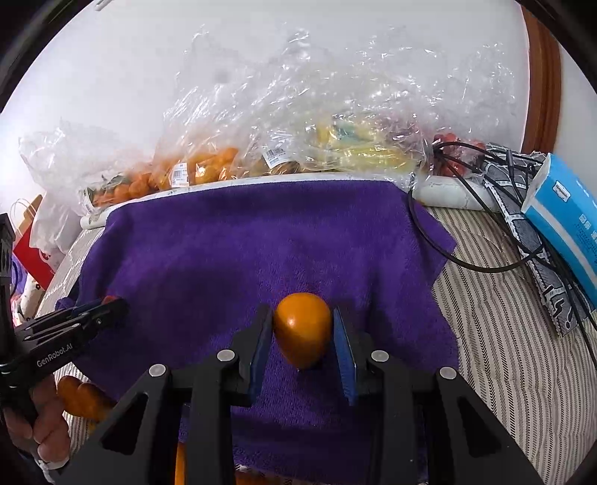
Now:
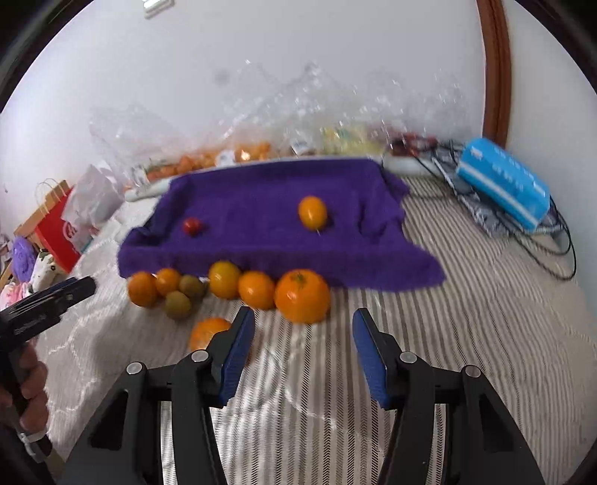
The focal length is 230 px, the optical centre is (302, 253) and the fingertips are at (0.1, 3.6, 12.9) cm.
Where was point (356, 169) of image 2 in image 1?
[366, 203]
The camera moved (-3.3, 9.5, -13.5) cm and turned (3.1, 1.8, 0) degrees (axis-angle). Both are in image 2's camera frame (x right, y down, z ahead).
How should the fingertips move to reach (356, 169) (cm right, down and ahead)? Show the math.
In image 1: (366, 203)
Lens distortion: too large to triangulate
Depth ≈ 32.5 cm
Right of the camera ≈ 8.1 cm
Down from the camera ≈ -12.8 cm
From the fingertips = (right, down, depth) − fingertips = (8.1, -12.8, 32.5) − (0.1, 3.6, 12.9) = (8.0, -16.4, 19.6) cm
Between the fingers? no
